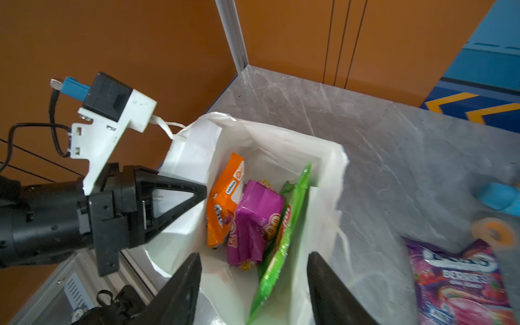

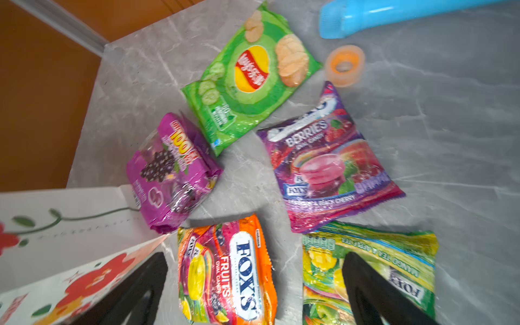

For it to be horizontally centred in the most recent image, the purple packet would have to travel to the right.
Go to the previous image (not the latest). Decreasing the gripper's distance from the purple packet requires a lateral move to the right.
